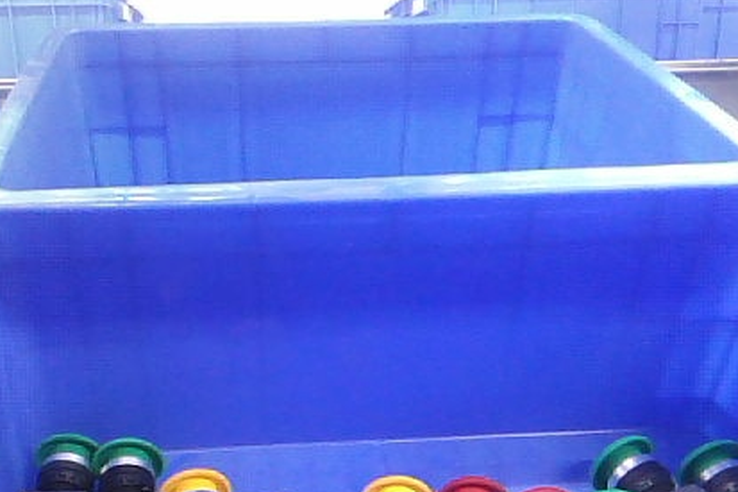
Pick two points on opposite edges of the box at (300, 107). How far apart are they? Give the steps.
Actual span ≈ 42.8 cm
Edges: (3, 113), (707, 100)
Span in the image = sqrt((707 - 3)^2 + (113 - 100)^2) = 704 px
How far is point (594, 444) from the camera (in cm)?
51.7
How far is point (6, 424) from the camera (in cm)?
43.6
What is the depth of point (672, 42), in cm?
145.0
